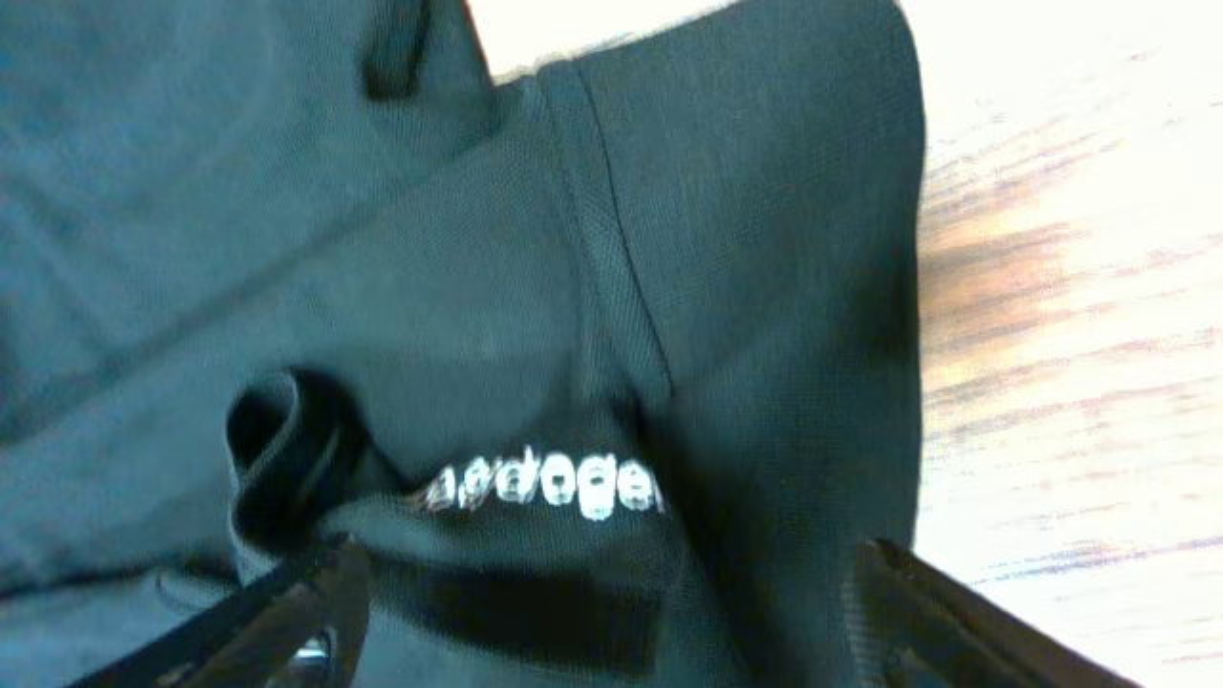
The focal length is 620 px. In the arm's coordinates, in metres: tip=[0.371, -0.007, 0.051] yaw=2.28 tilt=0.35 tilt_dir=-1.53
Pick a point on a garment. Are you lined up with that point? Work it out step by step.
Garment: pixel (579, 260)
Going straight down, the gripper lands at: (631, 516)
Gap right in the picture: about -0.022 m
Gap up in the picture: about 0.042 m
Picture right, in the arm's axes = (cos(yaw), sin(yaw)) = (cos(2.28), sin(2.28)) = (-0.651, 0.759)
Picture up, in the arm's axes = (-sin(yaw), cos(yaw)) = (-0.759, -0.651)
Move = gap right * picture right + gap up * picture up = -0.022 * (-0.651, 0.759) + 0.042 * (-0.759, -0.651) = (-0.018, -0.044) m
New position = tip + move = (0.371, -0.007) + (-0.018, -0.044) = (0.353, -0.051) m
Length of the move = sqrt((-0.018)^2 + (-0.044)^2) = 0.048 m
Lined up (within 0.02 m)? 0.048 >= 0.02, so no
